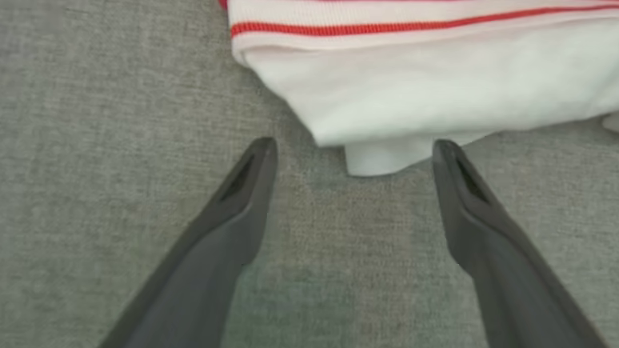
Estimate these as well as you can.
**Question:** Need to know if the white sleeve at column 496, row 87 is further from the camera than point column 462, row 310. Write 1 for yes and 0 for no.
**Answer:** 0

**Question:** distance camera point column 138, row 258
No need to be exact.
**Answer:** I'd estimate 11 cm.

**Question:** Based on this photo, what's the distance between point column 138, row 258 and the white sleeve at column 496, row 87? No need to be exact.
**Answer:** Just about 10 cm.

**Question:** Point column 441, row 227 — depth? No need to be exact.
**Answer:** Maybe 12 cm.

